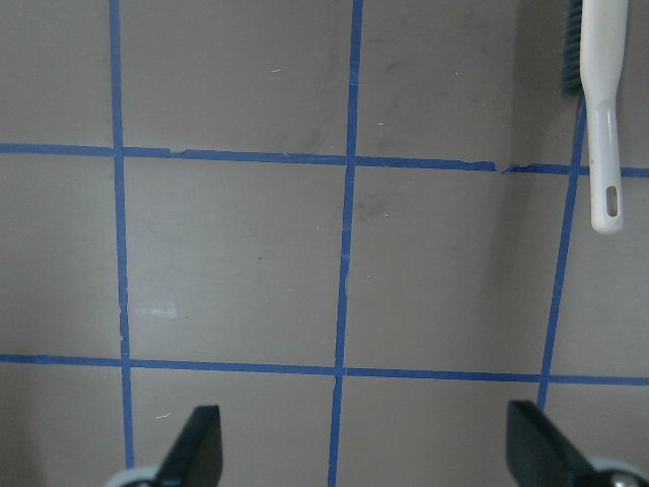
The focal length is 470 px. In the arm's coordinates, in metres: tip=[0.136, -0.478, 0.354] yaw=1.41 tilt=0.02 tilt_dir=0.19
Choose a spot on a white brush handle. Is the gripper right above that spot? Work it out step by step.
White brush handle: at (602, 15)
Going straight down, the gripper lands at: (337, 257)
Error right in the picture ≈ 0.240 m
Error up in the picture ≈ 0.222 m
Picture right, in the arm's axes = (cos(yaw), sin(yaw)) = (cos(1.41), sin(1.41)) = (0.160, 0.987)
Picture up, in the arm's axes = (-sin(yaw), cos(yaw)) = (-0.987, 0.160)
Move = error right × picture right + error up × picture up = 0.240 × (0.160, 0.987) + 0.222 × (-0.987, 0.160) = (-0.181, 0.272) m
Goal = tip + move = (0.136, -0.478) + (-0.181, 0.272) = (-0.045, -0.206) m
Length of the move = √((-0.181)² + 0.272²) = 0.327 m
Lined up (within 0.02 m)? 0.327 ≥ 0.02, so no
